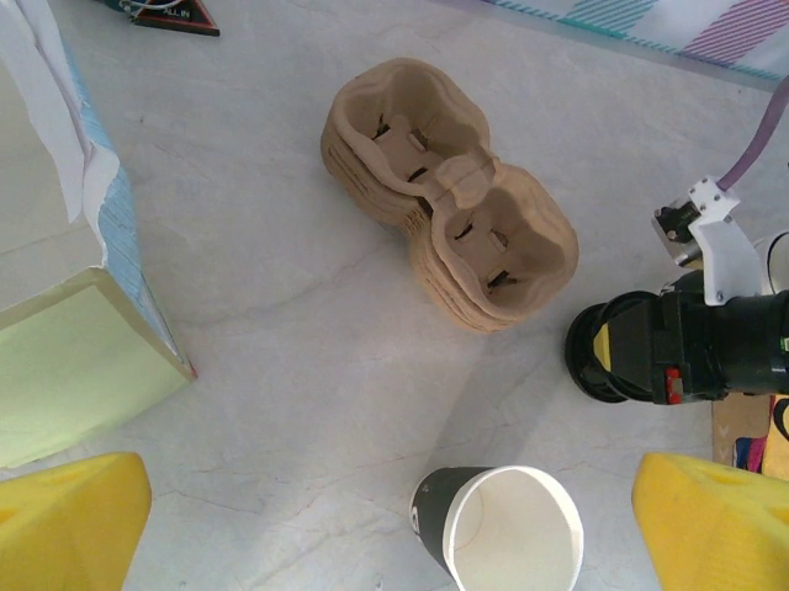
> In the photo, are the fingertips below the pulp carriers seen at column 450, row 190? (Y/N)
Y.
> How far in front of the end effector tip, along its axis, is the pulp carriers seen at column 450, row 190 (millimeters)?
About 271 millimeters.
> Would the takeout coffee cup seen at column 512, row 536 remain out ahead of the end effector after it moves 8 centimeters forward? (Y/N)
Y.
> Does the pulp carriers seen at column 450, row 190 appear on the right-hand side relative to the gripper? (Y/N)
Y.
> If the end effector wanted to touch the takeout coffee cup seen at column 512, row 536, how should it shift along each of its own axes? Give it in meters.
0.091 meters to the right, then 0.238 meters down, then 0.170 meters forward.
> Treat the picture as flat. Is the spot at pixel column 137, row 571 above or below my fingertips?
Below.
